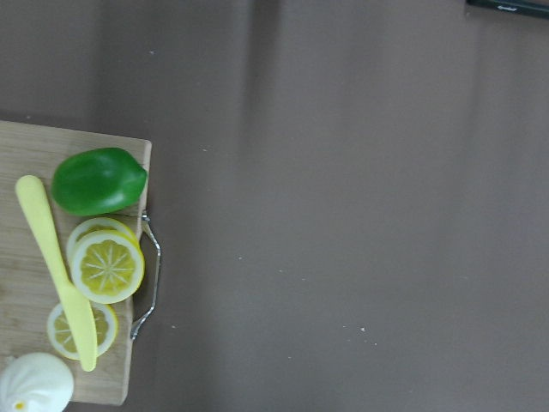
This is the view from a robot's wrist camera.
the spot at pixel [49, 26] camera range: 13 inches
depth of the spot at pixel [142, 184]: 12 inches
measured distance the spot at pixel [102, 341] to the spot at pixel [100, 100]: 8 inches
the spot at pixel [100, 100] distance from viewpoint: 13 inches
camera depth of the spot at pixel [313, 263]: 14 inches
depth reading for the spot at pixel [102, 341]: 13 inches
